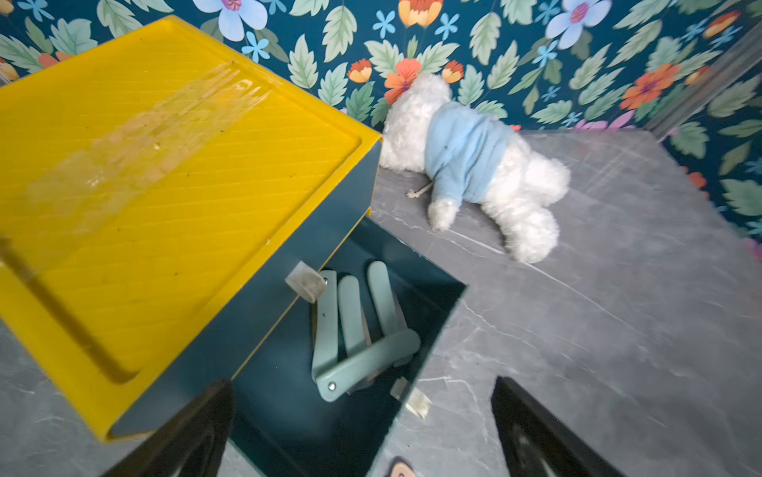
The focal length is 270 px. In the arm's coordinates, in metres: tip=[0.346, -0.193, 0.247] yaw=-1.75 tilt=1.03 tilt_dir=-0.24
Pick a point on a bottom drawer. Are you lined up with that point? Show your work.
Bottom drawer: at (297, 434)
Spot straight below the gripper: (350, 407)
Error right in the picture ≈ -0.042 m
Error up in the picture ≈ -0.018 m
Picture right, in the arm's axes = (cos(yaw), sin(yaw)) = (cos(-1.75), sin(-1.75)) = (-0.178, -0.984)
Picture up, in the arm's axes = (-sin(yaw), cos(yaw)) = (0.984, -0.178)
Move = error right * picture right + error up * picture up = -0.042 * (-0.178, -0.984) + (-0.018) * (0.984, -0.178) = (-0.010, 0.045) m
New position = tip + move = (0.346, -0.193) + (-0.010, 0.045) = (0.336, -0.148) m
Distance to move = sqrt((-0.010)^2 + 0.045^2) = 0.046 m
Lined up (within 0.02 m)? 0.046 >= 0.02, so no
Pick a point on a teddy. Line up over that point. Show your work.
Teddy: at (482, 166)
Spot straight below the gripper: (350, 407)
Error right in the picture ≈ 0.173 m
Error up in the picture ≈ 0.267 m
Picture right, in the arm's axes = (cos(yaw), sin(yaw)) = (cos(-1.75), sin(-1.75)) = (-0.178, -0.984)
Picture up, in the arm's axes = (-sin(yaw), cos(yaw)) = (0.984, -0.178)
Move = error right * picture right + error up * picture up = 0.173 * (-0.178, -0.984) + 0.267 * (0.984, -0.178) = (0.232, -0.218) m
New position = tip + move = (0.346, -0.193) + (0.232, -0.218) = (0.578, -0.411) m
Distance to move = sqrt(0.232^2 + (-0.218)^2) = 0.318 m
Lined up already (within 0.02 m)? 0.318 >= 0.02, so no
